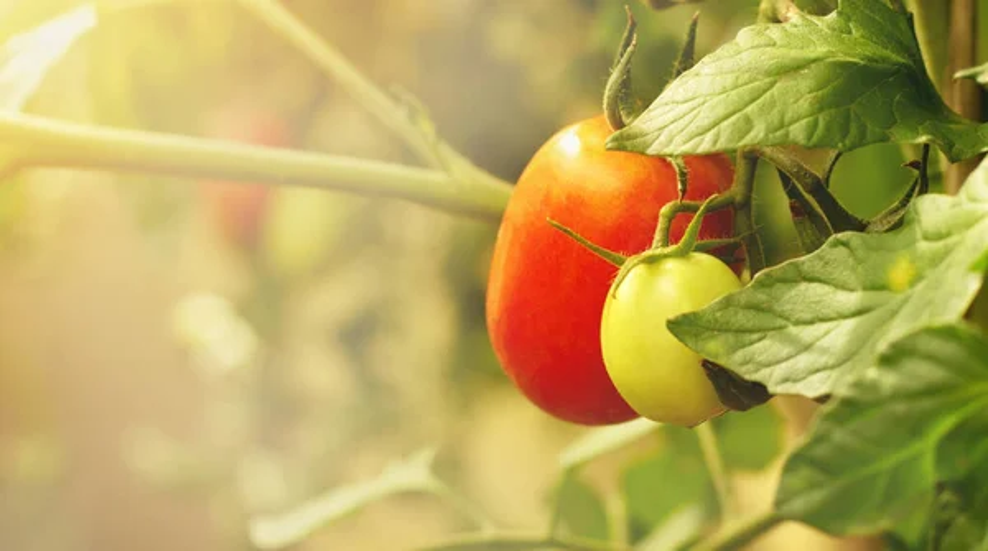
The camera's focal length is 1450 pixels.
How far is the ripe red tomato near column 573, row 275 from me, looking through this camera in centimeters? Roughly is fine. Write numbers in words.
thirty-three centimetres
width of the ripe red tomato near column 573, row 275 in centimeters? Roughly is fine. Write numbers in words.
five centimetres
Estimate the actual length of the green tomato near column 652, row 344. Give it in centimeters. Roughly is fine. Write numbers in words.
three centimetres
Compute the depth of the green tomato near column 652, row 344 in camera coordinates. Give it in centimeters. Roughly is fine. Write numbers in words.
twenty-eight centimetres
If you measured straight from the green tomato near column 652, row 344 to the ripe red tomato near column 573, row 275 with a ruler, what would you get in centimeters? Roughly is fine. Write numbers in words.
six centimetres
